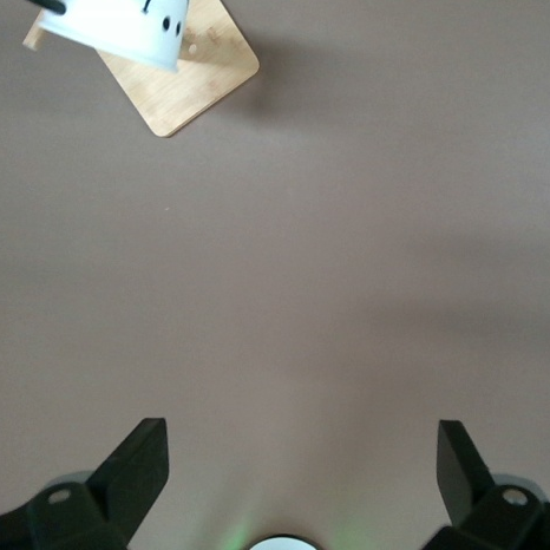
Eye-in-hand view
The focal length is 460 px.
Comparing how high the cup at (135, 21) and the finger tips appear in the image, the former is higher.
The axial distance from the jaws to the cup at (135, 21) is 168 millimetres.
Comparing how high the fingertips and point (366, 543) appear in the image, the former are higher.
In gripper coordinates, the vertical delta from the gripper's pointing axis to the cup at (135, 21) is 221 millimetres up.
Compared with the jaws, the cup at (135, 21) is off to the left.
